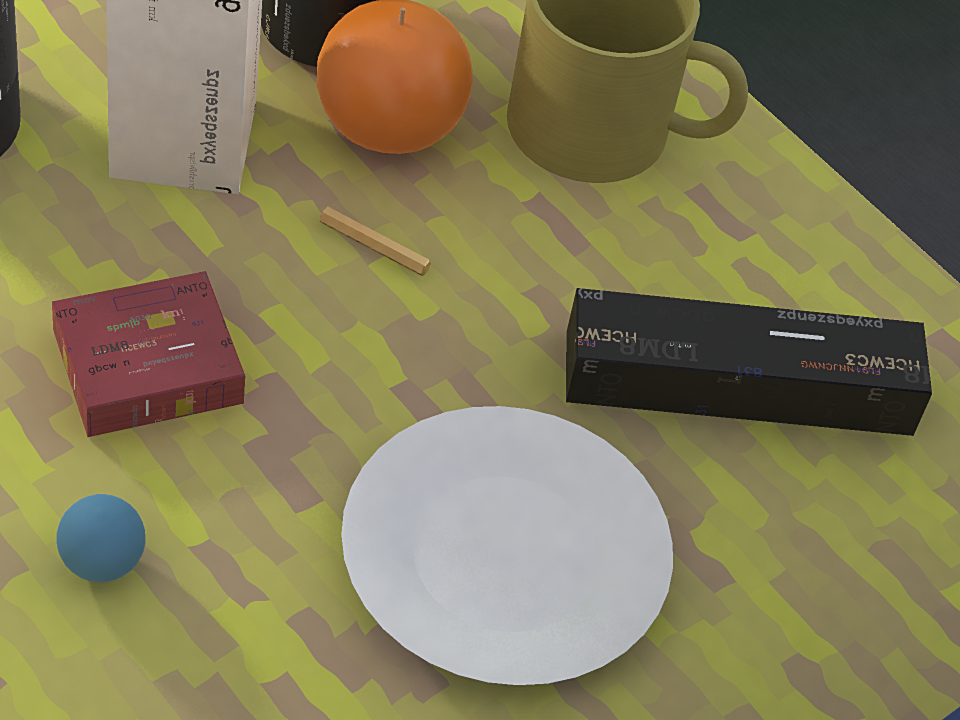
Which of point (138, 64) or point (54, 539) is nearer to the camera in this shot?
point (54, 539)

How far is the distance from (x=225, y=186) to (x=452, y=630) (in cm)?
29.1

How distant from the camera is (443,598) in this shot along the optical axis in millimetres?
1049

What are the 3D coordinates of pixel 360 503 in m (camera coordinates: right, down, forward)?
(-0.056, 0.067, 1.065)

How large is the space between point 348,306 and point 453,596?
18.1 centimetres

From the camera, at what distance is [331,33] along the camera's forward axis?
1.196m

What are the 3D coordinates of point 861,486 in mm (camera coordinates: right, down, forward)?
(188, 62, 1123)

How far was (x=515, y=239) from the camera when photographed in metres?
1.198

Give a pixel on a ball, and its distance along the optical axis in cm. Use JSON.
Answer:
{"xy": [100, 538], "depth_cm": 100.9}

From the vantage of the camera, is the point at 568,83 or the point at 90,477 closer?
the point at 90,477

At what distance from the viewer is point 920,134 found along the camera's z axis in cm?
254.0

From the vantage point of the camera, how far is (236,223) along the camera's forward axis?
118.2 cm

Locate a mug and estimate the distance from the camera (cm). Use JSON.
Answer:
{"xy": [606, 93], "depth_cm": 117.7}

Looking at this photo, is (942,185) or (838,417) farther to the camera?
(942,185)

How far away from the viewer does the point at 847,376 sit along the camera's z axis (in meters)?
1.118

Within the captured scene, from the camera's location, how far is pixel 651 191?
1.231 metres

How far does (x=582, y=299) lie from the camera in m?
1.129

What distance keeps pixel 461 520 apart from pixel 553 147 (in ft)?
0.789

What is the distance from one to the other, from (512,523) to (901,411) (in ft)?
0.680
